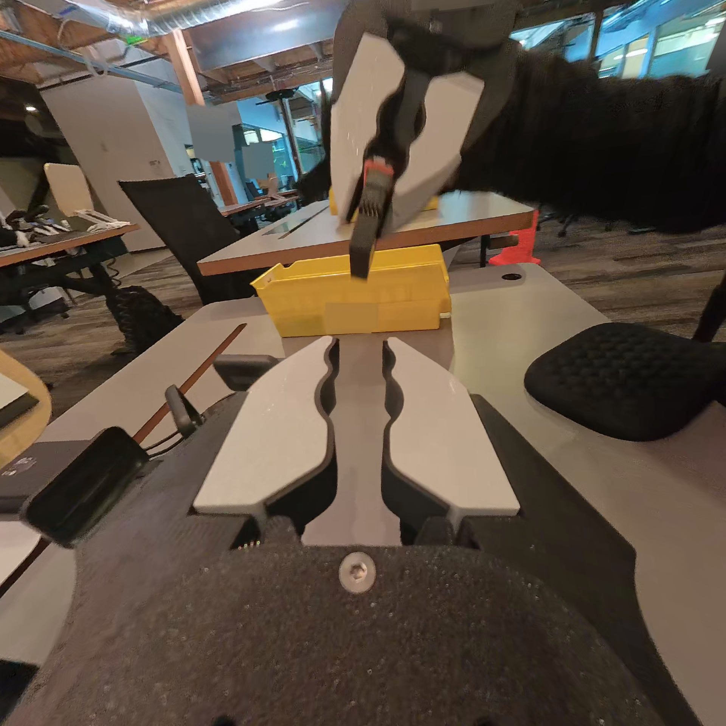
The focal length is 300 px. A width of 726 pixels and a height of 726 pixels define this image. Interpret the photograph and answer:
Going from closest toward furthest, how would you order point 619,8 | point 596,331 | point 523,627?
1. point 523,627
2. point 596,331
3. point 619,8

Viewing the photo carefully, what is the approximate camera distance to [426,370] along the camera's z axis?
0.10m

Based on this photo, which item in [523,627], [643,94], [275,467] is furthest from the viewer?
[643,94]

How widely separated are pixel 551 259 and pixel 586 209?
276.3 centimetres

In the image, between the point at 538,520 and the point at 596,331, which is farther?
the point at 596,331

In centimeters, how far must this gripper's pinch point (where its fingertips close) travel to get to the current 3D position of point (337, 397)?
22.9

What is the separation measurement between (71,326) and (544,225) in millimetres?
5252

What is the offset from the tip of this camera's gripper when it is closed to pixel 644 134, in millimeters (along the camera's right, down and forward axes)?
(215, -164, 88)

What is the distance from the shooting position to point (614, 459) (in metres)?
0.24

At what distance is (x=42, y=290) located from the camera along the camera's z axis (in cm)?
365.1

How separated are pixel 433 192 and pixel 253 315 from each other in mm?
552

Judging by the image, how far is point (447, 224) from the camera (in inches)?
24.11

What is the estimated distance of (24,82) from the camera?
4.71 m

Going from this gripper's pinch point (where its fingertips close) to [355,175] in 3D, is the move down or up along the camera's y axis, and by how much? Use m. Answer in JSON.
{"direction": "up", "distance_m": 0.082}

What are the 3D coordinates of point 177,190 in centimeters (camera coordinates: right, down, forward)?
(-74.0, -68.8, 121.7)

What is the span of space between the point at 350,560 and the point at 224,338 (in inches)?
22.91

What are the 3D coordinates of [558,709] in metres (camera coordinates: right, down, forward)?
(0.024, 0.042, 0.037)

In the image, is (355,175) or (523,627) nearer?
(523,627)

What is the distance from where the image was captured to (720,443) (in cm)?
23.9

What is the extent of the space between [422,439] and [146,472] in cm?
24.9

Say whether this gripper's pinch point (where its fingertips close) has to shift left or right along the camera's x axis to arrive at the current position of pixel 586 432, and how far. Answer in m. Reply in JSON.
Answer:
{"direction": "right", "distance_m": 0.197}

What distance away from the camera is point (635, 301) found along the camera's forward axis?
1766 millimetres

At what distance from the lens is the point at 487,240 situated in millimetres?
716

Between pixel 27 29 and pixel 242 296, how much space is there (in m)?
5.74

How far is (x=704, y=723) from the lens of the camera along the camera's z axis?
0.13 metres

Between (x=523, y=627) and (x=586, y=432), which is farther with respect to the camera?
(x=586, y=432)

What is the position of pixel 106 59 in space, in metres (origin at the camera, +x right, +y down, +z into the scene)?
(-3.799, -4.487, 4.510)
